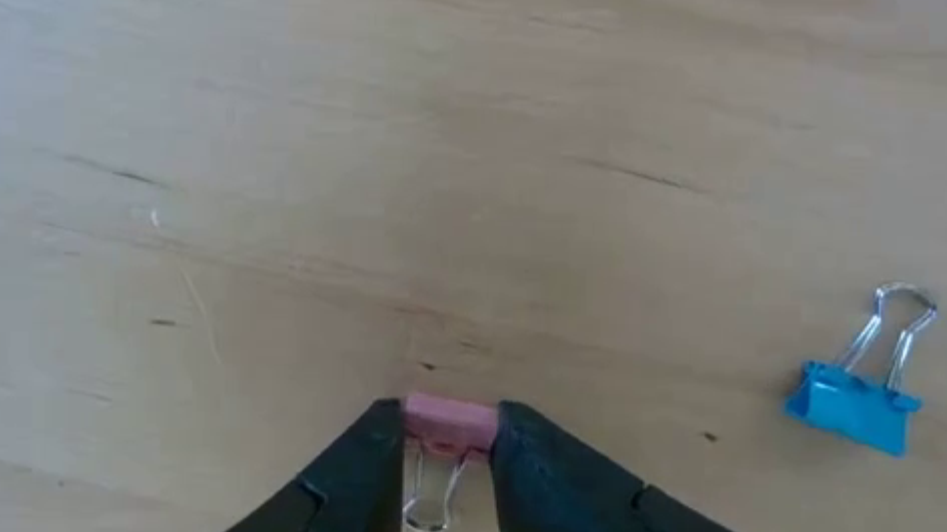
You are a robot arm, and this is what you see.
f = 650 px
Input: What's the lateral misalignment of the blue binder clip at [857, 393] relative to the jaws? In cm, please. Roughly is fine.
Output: 6 cm to the right.
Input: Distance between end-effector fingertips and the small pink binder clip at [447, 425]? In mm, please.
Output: 4 mm.
